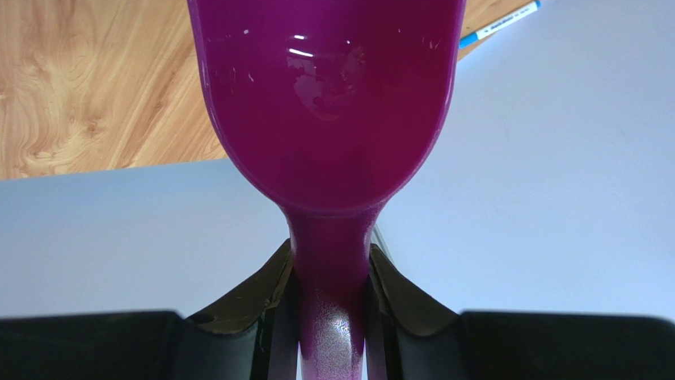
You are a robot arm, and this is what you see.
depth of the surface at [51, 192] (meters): 0.47
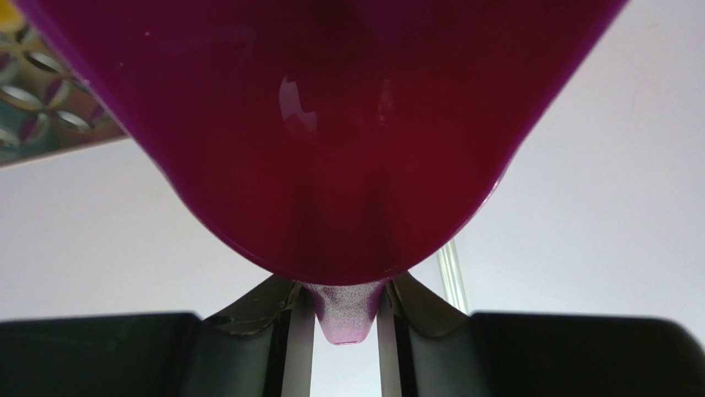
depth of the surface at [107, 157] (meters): 0.46
